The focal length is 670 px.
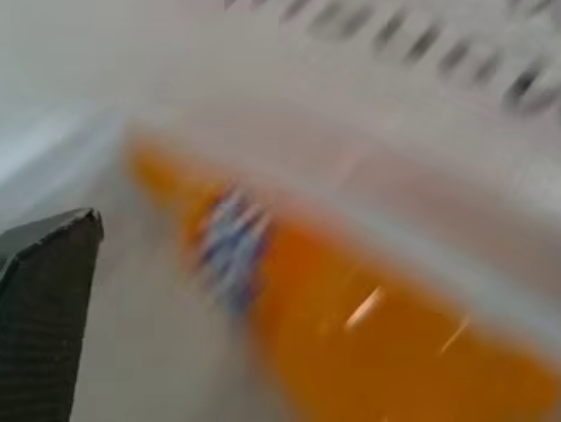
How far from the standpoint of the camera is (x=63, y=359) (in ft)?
0.289

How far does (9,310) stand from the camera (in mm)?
71

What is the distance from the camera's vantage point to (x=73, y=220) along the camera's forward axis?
0.095 meters

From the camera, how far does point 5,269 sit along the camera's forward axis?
0.240ft
